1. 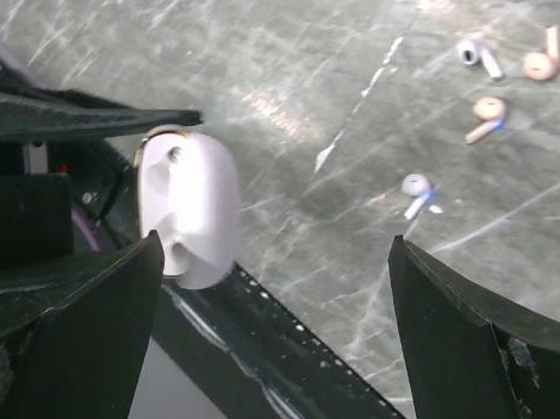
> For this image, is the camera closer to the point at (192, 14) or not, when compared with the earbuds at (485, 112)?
No.
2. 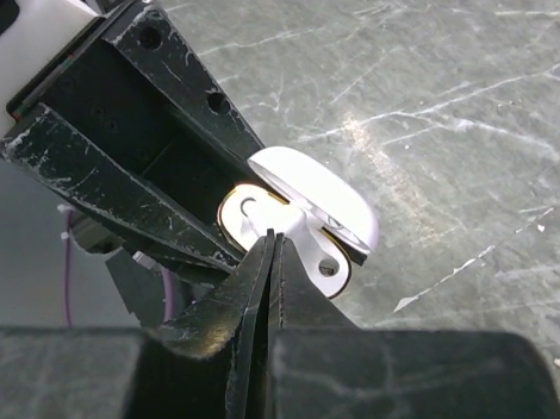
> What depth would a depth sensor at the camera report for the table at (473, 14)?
Close to 480 mm.
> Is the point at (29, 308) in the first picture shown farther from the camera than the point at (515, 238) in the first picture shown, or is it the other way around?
Looks like the point at (515, 238) in the first picture shown.
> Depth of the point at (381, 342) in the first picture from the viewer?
The camera is 337 mm from the point at (381, 342) in the first picture.
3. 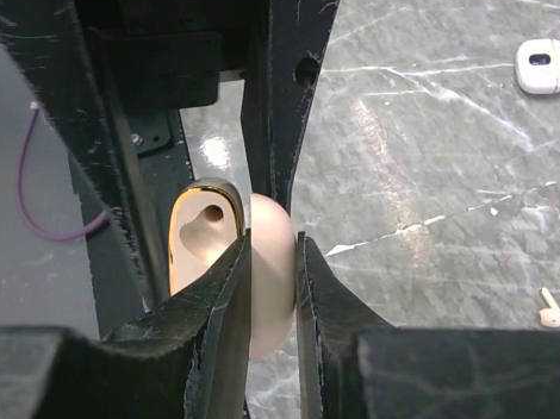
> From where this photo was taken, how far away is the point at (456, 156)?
About 427 mm.
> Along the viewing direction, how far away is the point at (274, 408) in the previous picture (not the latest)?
31 mm from the camera.
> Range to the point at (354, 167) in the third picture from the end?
The depth is 330 mm.
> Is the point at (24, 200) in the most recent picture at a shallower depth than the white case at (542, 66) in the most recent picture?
No.
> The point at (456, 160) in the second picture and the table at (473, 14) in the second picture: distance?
Estimated: 164 mm.
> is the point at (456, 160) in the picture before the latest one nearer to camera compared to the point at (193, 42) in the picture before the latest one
Yes.
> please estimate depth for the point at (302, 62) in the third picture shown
The point at (302, 62) in the third picture shown sits about 134 mm away.
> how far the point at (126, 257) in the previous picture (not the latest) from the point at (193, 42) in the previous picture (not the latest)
Best guess: 266 mm.
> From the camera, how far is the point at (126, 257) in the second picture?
504 mm from the camera.
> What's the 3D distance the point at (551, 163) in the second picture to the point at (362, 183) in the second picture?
175 mm
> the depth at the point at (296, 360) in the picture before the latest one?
I'd say 33 mm.
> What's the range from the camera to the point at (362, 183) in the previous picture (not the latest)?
It's roughly 467 mm from the lens.
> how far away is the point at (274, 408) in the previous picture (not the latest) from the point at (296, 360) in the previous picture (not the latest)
Roughly 3 mm in a straight line.
